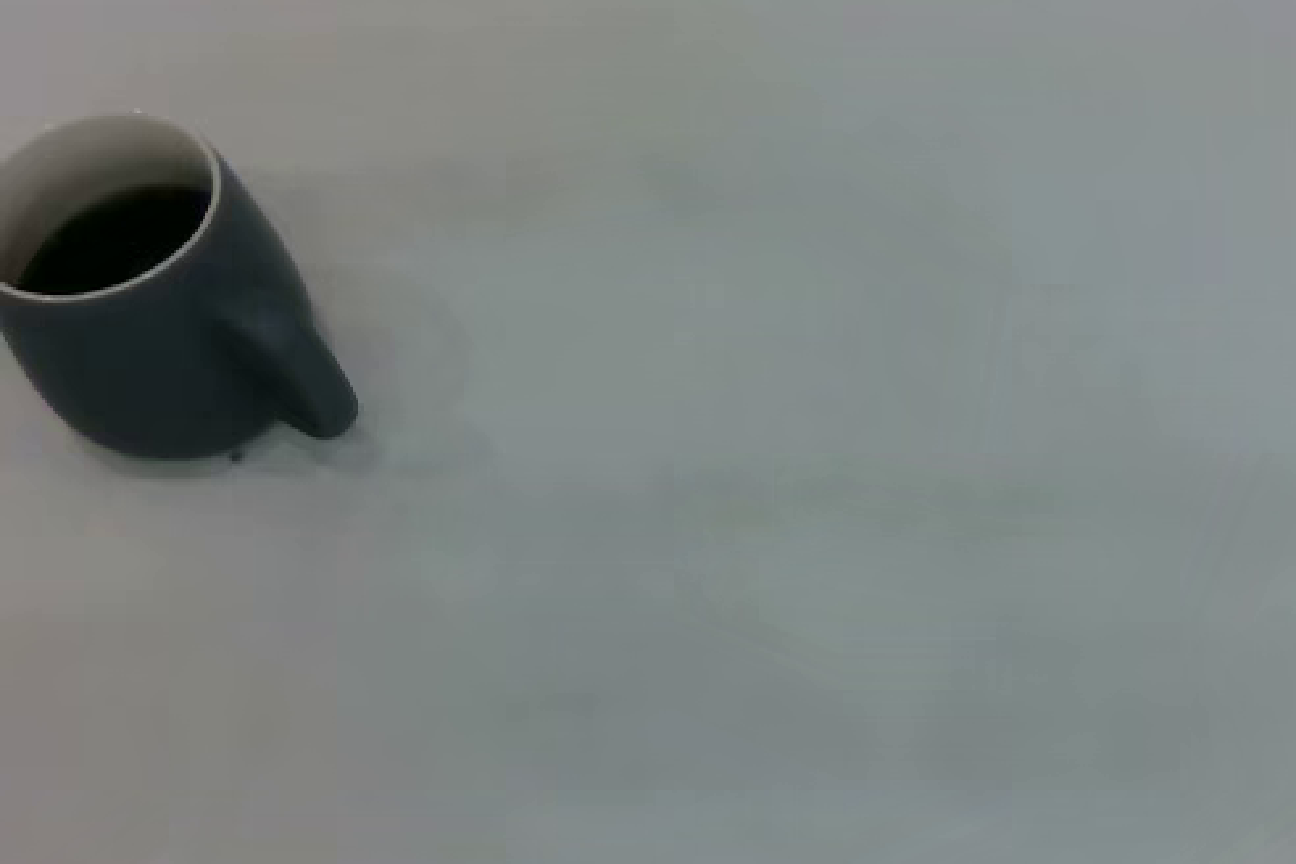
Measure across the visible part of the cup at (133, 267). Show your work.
Physical size ≈ 11.3 cm
Edges: (68, 125), (220, 455)
Size in the image = √((220 − 68)² + (455 − 125)²) = 363 px
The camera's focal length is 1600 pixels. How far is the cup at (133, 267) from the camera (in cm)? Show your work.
Distance from the camera = focal length × physical size / size in the image = 1600 × 11.3 / 363 = 49.8 cm
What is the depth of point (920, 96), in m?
0.621
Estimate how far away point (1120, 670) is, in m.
0.508
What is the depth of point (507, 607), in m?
0.515
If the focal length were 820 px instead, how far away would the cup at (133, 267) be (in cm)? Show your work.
Distance from the camera = focal length × physical size / size in the image = 820 × 11.3 / 363 = 25.5 cm
